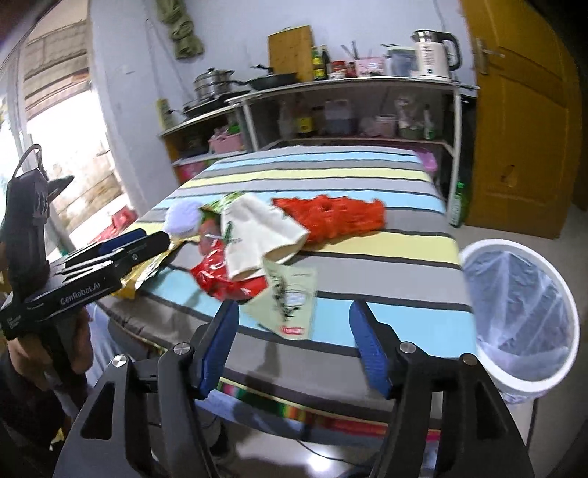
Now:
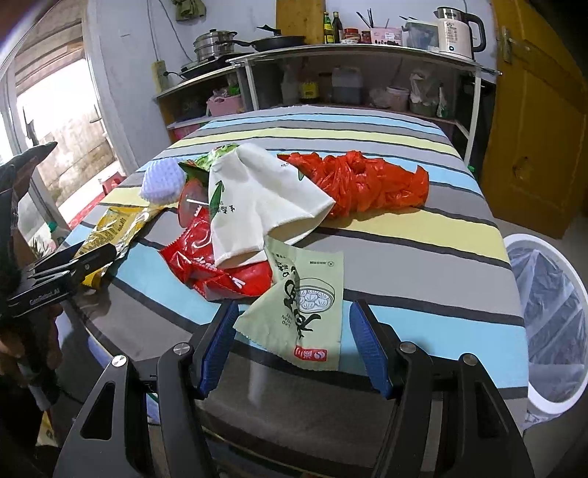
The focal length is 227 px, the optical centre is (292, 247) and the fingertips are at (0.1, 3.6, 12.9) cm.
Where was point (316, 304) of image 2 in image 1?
[297, 300]
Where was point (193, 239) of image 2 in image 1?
[212, 262]
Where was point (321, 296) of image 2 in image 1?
[301, 295]
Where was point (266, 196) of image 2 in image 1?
[262, 231]
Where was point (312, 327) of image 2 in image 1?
[294, 314]
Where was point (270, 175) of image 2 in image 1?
[264, 216]
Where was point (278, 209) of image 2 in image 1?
[270, 239]
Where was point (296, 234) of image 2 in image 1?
[283, 256]
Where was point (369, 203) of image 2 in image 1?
[336, 230]
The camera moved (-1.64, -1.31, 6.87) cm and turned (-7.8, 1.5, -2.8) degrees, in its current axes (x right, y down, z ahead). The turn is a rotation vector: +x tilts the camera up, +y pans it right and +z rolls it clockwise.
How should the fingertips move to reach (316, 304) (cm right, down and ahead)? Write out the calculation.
In image 1: (297, 300)
Lens distortion: small
Corrected for the turn = (297, 300) rotated by (7.8, -1.5, 2.8) degrees = (289, 268)
Parallax in y = 268 - 304 = -36 px
Pixels from centre = 268 - 247 = 21 px
Depth = (focal length × move down - pixels from centre × move ahead) / parallax = (227 × (-1.31) - 21 × 6.87) / (-36) = (-297.37 - 144.27) / (-36) = -441.64 / (-36) = 12.3 cm
Right of the camera = (x - centre x) × depth / focal length = (316 - 292) × 12.3 / 227 = 1.3 cm
Down from the camera = (y - centre y) × depth / focal length = (304 - 247) × 12.3 / 227 = 3.1 cm
Offset = (right, down, depth) - fingertips = (1.3, 3.1, 12.3) - (0.1, 3.6, 12.9) = (1.2, -0.5, -0.6) cm
Between the fingers? yes
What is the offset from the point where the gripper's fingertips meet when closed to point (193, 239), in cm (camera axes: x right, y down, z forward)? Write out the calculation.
In image 1: (212, 262)
Lens distortion: too large to triangulate
Estimated depth ≈ 16.3 cm
Right of the camera ≈ -7.6 cm
Down from the camera ≈ -0.6 cm
Offset = (right, down, depth) - fingertips = (-7.6, -0.6, 16.3) - (0.1, 3.6, 12.9) = (-7.7, -4.2, 3.4) cm
Between the fingers? no
